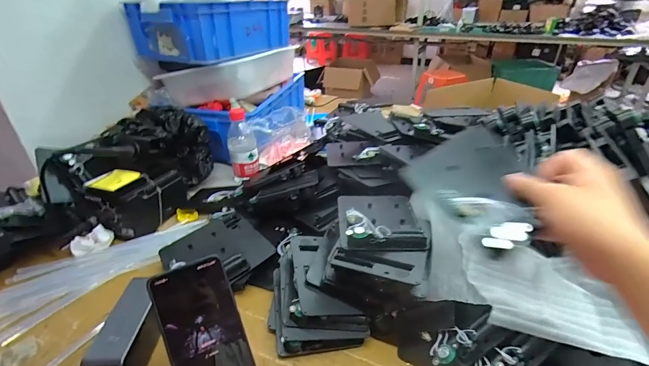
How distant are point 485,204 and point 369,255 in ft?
0.509

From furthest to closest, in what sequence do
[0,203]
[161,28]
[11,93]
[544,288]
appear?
[161,28]
[11,93]
[0,203]
[544,288]

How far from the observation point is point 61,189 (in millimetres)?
638

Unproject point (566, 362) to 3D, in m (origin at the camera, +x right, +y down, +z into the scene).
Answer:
(0.248, 0.183, 0.341)

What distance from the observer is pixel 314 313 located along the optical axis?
1.356 feet

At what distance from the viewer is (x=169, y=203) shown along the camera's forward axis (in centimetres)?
67.3

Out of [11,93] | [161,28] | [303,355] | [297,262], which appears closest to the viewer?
[303,355]

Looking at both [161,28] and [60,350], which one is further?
[161,28]

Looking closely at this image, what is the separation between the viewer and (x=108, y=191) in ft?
1.861

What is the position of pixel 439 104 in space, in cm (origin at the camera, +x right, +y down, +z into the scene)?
(88.4, -60.2, 256.0)

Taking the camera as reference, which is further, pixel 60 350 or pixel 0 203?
pixel 0 203

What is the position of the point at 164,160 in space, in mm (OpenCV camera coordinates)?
(-346, -49, 722)

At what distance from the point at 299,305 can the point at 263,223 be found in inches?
9.06

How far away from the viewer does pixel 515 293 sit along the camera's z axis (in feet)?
1.223

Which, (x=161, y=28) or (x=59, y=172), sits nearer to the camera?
(x=59, y=172)

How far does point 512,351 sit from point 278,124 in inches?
24.84

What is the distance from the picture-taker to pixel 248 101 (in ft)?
3.123

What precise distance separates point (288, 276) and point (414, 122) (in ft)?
1.503

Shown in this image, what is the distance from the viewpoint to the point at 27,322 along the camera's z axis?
1.539 ft

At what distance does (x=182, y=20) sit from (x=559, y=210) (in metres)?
0.787

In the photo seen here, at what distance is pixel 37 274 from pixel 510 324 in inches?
29.52

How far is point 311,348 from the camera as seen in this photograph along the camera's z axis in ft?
1.377

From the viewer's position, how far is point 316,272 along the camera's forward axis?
45.7 centimetres
